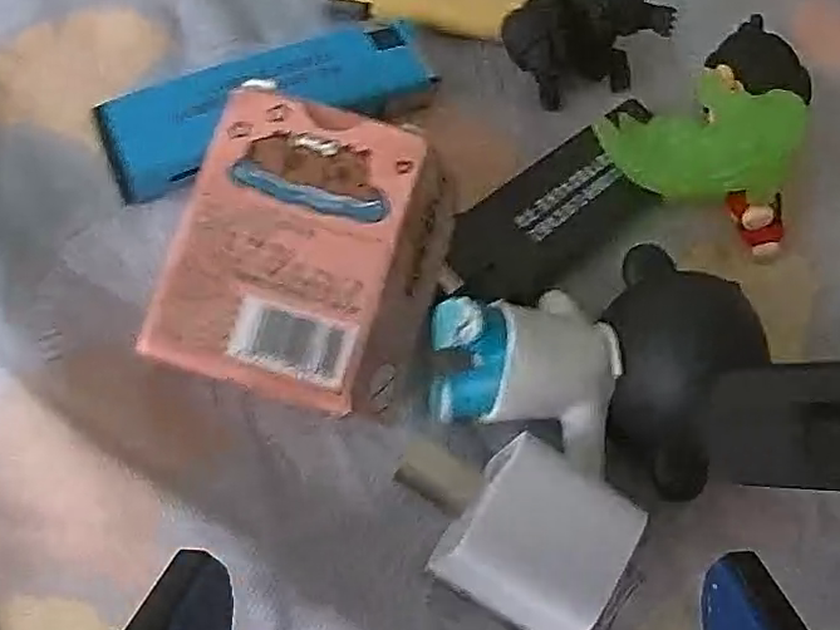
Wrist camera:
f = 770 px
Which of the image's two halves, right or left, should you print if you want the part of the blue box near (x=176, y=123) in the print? left
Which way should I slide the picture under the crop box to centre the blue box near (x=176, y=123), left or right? right
